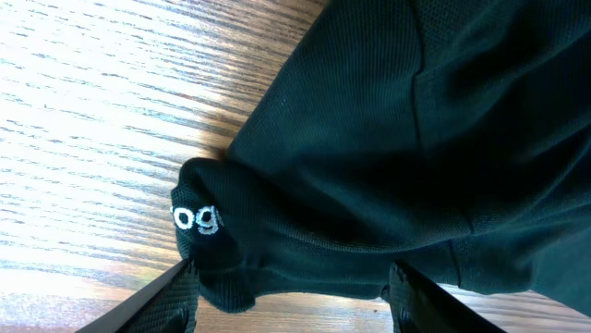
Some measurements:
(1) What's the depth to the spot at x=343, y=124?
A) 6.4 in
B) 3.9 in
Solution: B)
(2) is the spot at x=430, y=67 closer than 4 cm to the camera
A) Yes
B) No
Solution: B)
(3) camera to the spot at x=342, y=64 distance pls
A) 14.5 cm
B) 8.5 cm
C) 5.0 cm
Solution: B)
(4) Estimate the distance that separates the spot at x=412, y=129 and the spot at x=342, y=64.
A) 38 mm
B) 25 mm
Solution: A)
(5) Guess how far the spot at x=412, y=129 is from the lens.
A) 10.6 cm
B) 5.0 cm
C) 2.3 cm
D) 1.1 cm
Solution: A)
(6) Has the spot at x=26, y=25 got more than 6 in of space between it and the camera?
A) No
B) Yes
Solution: A)
